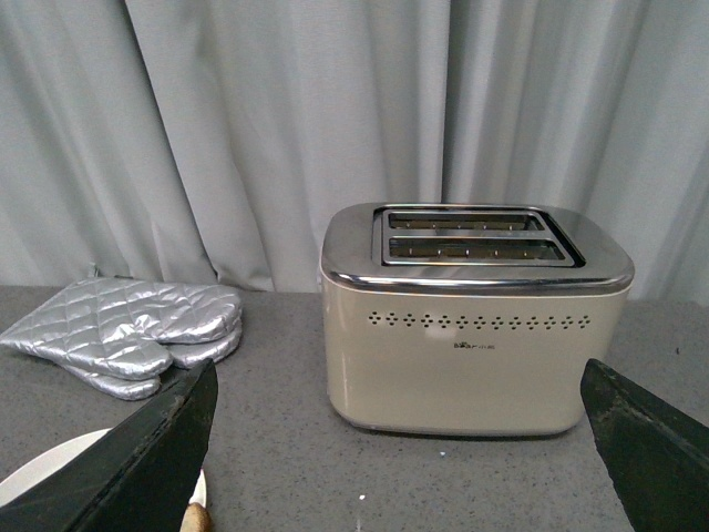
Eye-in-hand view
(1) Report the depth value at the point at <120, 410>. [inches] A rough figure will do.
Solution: 18 inches or so.
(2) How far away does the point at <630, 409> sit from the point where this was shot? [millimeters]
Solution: It's roughly 83 millimeters from the lens.
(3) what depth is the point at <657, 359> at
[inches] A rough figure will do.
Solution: Close to 20 inches.
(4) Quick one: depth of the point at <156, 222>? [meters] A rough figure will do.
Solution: 0.58 meters or so.
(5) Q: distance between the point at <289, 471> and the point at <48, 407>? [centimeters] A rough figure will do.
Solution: 27 centimeters
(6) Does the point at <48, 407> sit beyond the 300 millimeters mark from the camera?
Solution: Yes.
